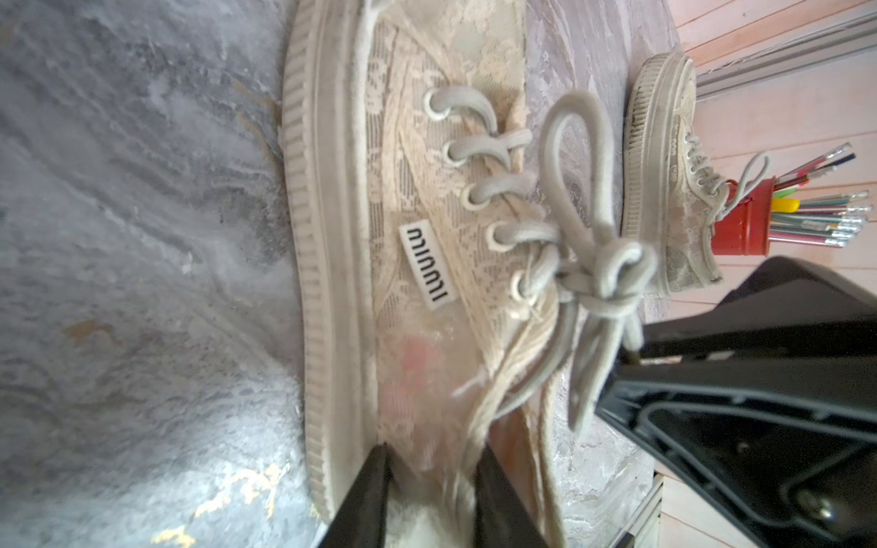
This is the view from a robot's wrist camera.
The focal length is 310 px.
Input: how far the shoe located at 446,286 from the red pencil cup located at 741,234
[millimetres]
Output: 481
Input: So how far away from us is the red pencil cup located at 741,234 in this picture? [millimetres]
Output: 381
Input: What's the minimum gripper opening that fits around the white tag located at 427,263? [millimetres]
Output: 11
